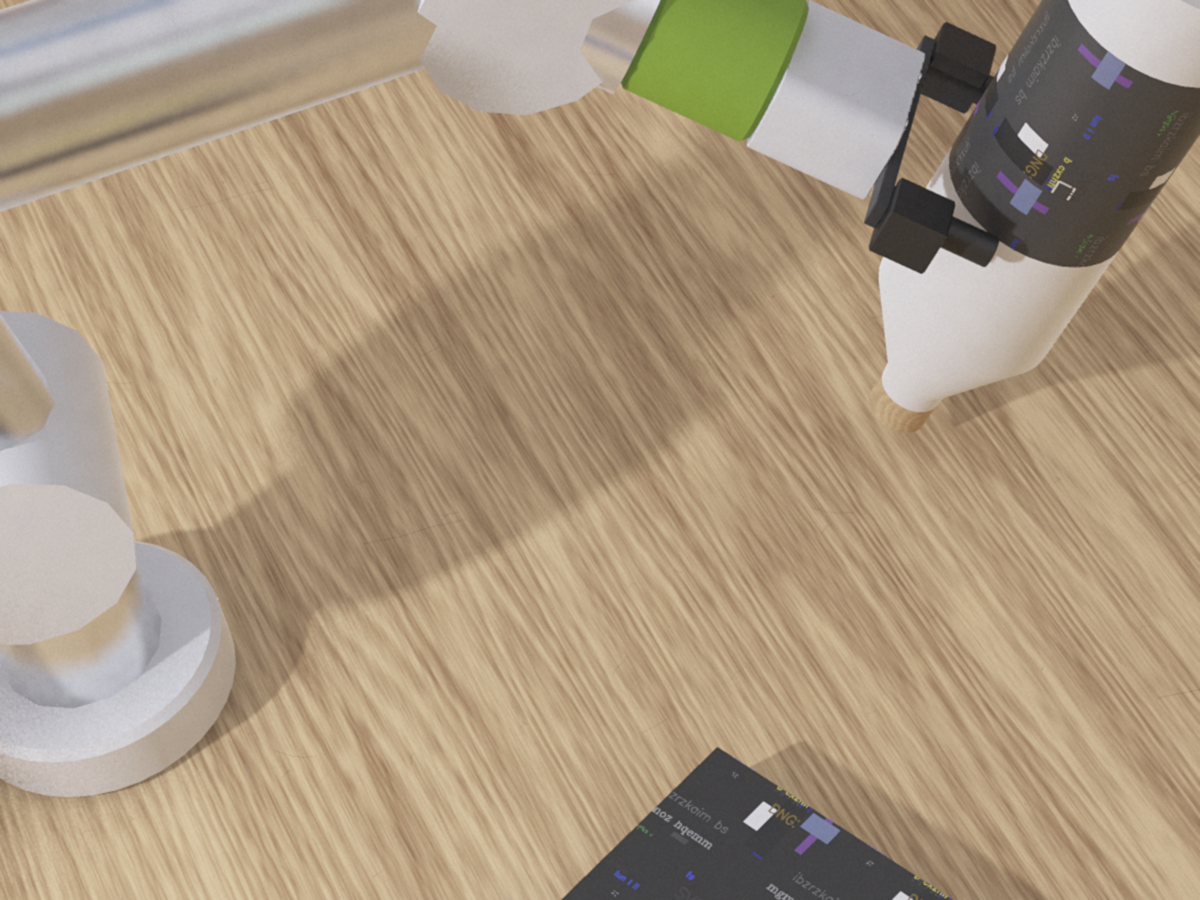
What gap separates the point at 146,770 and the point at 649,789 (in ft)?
0.772

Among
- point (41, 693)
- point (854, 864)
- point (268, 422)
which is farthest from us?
point (268, 422)

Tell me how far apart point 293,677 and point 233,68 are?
330 mm

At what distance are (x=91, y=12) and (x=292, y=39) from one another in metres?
0.084

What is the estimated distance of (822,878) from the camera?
139.9cm

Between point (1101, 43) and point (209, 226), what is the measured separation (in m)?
0.592

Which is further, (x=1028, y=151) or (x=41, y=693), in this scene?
(x=41, y=693)

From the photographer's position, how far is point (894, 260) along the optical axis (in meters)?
1.428

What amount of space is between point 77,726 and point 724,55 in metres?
0.426

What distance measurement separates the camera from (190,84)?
135.1 centimetres

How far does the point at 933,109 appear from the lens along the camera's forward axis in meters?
1.745

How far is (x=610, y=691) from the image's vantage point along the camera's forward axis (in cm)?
151.9

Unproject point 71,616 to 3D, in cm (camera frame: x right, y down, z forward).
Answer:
(-23.3, 7.3, 145.1)

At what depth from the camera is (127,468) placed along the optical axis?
1.666 meters

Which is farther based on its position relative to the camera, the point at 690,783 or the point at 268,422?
the point at 268,422

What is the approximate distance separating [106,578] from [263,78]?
0.235 meters

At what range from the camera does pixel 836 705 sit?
149.2 cm

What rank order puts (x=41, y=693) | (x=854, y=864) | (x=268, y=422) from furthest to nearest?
(x=268, y=422) → (x=41, y=693) → (x=854, y=864)

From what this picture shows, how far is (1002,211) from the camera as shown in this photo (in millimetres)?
1431

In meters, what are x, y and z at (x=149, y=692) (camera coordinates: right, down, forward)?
(-0.207, 0.112, 1.518)

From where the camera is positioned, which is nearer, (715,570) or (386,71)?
(386,71)

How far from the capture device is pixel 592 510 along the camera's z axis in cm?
159.5

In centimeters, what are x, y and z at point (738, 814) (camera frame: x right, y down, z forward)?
(6.0, 15.8, 142.9)
